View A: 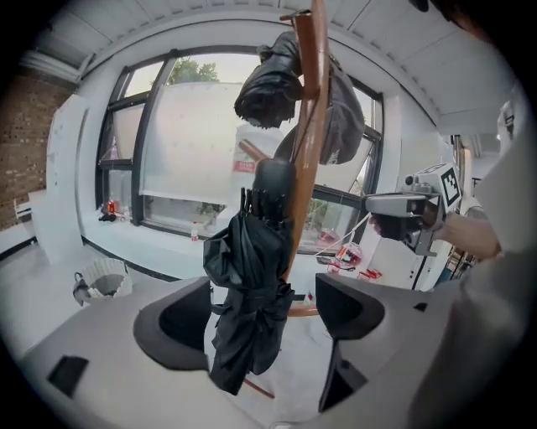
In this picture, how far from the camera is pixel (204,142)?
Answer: 104.9 centimeters
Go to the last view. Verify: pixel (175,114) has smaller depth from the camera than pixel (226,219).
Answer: no
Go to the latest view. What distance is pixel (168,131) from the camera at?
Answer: 97.3 centimeters
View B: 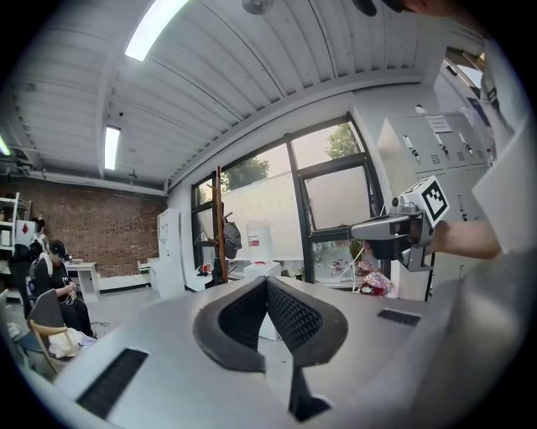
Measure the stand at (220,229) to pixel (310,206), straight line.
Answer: 123.3 centimeters
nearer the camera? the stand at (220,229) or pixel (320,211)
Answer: the stand at (220,229)
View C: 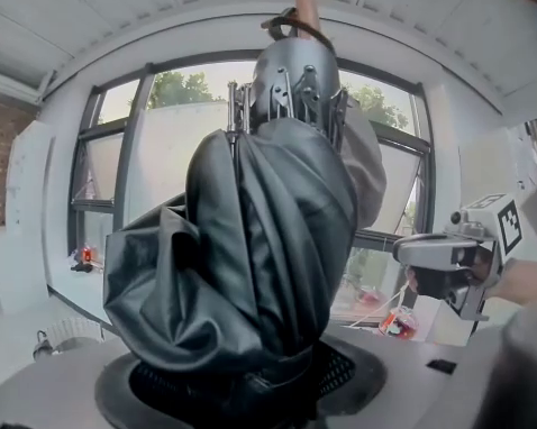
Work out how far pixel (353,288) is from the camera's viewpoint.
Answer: 136.9 centimeters
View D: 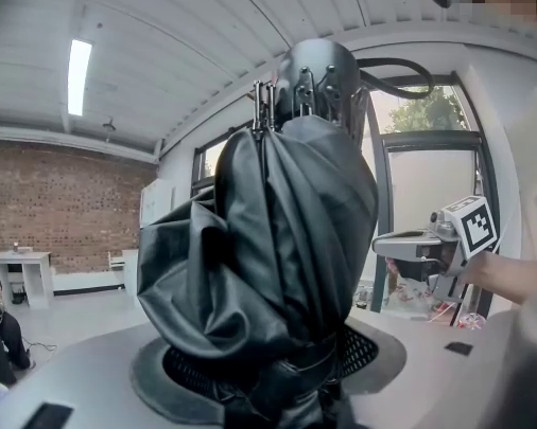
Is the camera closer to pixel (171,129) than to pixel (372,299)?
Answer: no
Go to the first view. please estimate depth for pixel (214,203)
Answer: 124.0 centimeters
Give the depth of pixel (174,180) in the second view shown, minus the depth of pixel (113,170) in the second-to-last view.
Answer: 154.6 centimeters
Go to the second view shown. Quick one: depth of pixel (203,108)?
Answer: 134.9 centimeters
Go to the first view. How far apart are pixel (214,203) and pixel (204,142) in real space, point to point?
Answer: 61.3 centimeters
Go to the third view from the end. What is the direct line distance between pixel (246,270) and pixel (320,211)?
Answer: 117.0 centimeters
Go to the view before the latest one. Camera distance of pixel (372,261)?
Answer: 135.4 centimeters
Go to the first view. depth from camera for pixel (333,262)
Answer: 118.3 centimeters
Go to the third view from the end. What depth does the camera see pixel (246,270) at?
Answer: 125.2 centimeters
